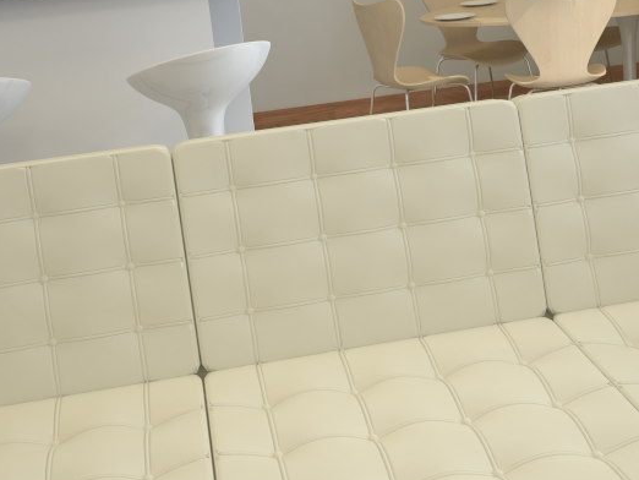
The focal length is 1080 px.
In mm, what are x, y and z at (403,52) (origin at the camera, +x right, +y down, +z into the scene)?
(544, -1219, 6955)

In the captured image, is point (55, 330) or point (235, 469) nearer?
point (235, 469)

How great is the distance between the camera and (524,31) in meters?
4.86

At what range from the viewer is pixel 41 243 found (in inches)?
91.1

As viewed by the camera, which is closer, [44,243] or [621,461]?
[621,461]

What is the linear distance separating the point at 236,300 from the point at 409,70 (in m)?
3.51

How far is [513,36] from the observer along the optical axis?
23.1 feet

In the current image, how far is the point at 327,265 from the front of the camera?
7.83 feet

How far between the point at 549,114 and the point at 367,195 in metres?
0.46

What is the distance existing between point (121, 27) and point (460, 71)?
12.5ft

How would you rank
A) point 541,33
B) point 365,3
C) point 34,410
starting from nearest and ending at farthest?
point 34,410
point 541,33
point 365,3

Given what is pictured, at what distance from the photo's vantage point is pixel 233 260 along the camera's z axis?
7.77 feet

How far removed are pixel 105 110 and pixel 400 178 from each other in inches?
63.2

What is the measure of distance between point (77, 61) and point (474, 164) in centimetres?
173

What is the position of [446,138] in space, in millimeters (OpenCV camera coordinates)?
(284, -227, 2414)

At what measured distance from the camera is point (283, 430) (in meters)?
2.10

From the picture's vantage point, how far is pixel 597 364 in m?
2.20

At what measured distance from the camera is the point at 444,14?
5722 mm

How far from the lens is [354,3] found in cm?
534

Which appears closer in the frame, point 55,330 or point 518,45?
point 55,330

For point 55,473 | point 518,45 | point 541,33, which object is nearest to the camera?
point 55,473

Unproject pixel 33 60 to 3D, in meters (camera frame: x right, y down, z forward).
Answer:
(-0.95, -0.60, 3.61)
